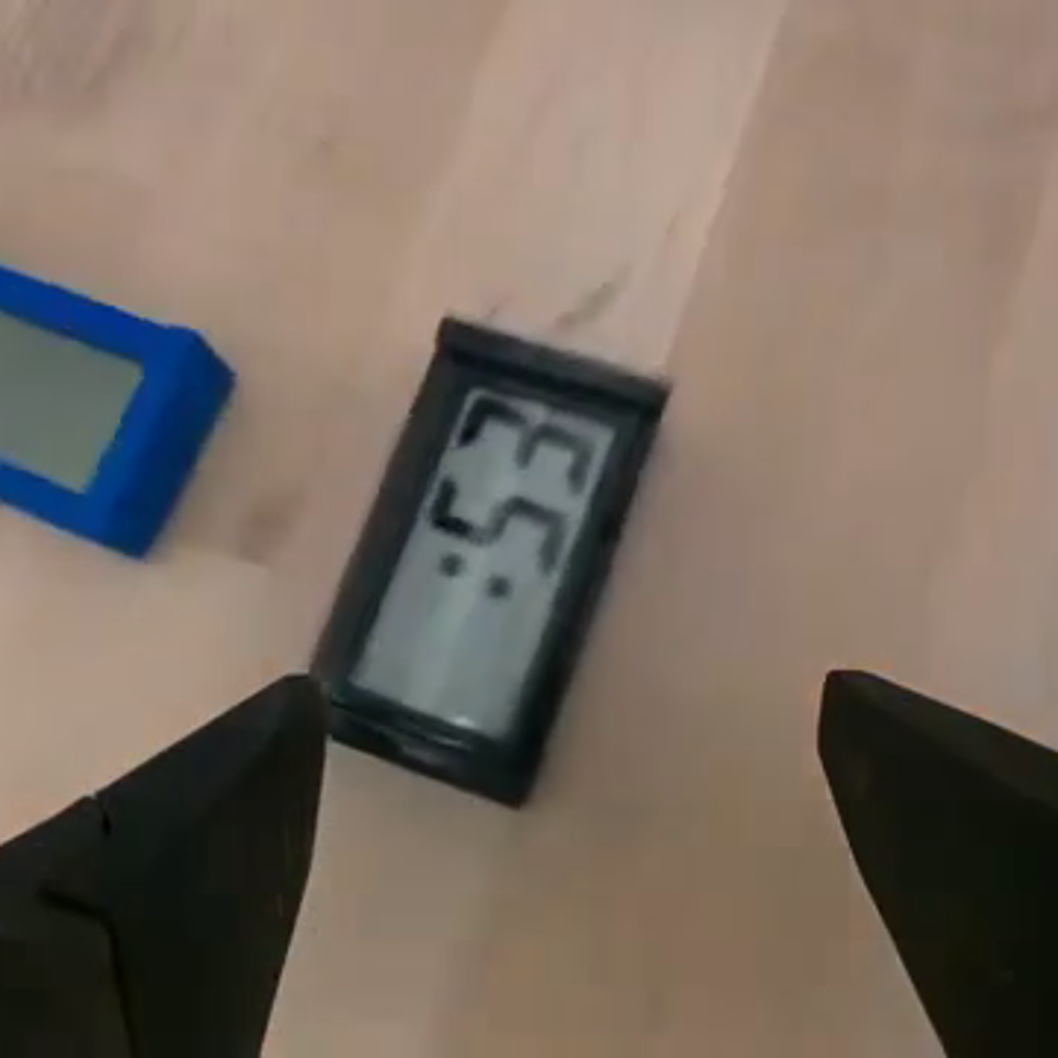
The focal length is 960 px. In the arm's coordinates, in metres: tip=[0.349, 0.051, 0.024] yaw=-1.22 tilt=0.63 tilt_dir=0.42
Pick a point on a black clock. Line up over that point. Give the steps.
Black clock: at (477, 574)
Where the gripper would land: (563, 724)
Gap right in the image: about -0.012 m
Gap up in the image: about 0.020 m
Image right, in the arm's axes = (cos(yaw), sin(yaw)) = (cos(-1.22), sin(-1.22)) = (0.344, -0.939)
Image up, in the arm's axes = (-sin(yaw), cos(yaw)) = (0.939, 0.344)
Move = gap right * image right + gap up * image up = -0.012 * (0.344, -0.939) + 0.020 * (0.939, 0.344) = (0.015, 0.018) m
New position = tip + move = (0.349, 0.051) + (0.015, 0.018) = (0.364, 0.069) m
Length of the move = sqrt(0.015^2 + 0.018^2) = 0.023 m
Already lined up (within 0.02 m)? 0.023 >= 0.02, so no
